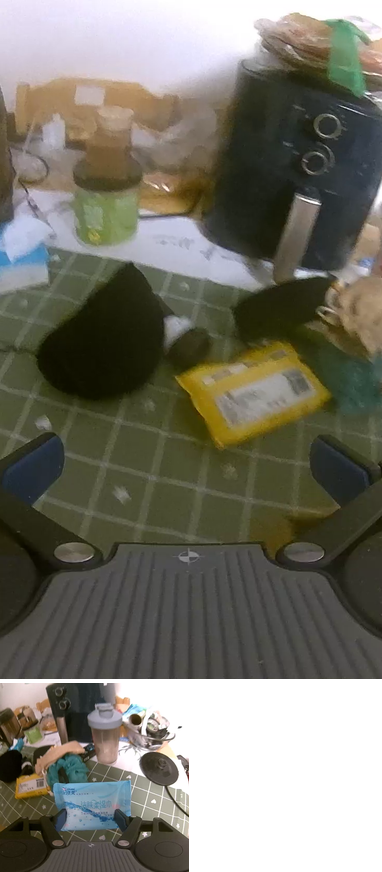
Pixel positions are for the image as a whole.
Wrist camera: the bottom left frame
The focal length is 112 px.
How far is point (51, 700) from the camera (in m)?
0.305
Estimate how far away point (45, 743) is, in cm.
49.2
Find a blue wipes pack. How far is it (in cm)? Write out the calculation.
Position in the image: (92, 804)
Opposite edges: (92, 782), (94, 830)
Apparent size = √((94 − 92)² + (830 − 782)²) = 48 px
Physical size ≈ 6.6 cm
Distance = focal length × physical size ÷ apparent size = 112 × 6.6 ÷ 48 = 15.4 cm
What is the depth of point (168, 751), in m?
0.364
